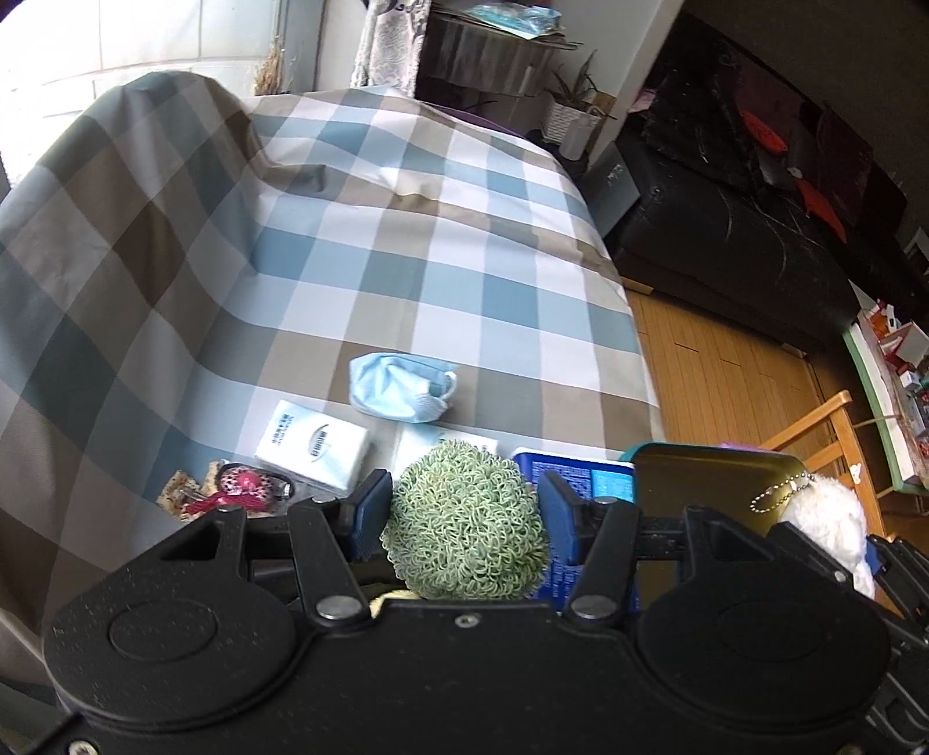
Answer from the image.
### How do the blue packet seen at (587,475) and the green curly ball seen at (467,522) compare, which is closer to the camera?
a. the blue packet b. the green curly ball
b. the green curly ball

### the gold tin seen at (714,482) or the white tissue pack seen at (313,444) nearer to camera
a. the white tissue pack b. the gold tin
a. the white tissue pack

### Compute the real length of the blue face mask seen at (401,385).
a. 0.029 metres b. 0.047 metres c. 0.078 metres
c. 0.078 metres

### Roughly how far is the green curly ball seen at (467,522) from the white tissue pack seen at (313,444) in the actual scene?
a. 0.445 metres b. 0.203 metres c. 0.093 metres
b. 0.203 metres

### If I drew a straight line from the checked bedspread seen at (406,232) to the gold tin seen at (714,482), how long would it be?
a. 0.434 metres b. 0.906 metres c. 0.208 metres d. 1.892 metres
a. 0.434 metres

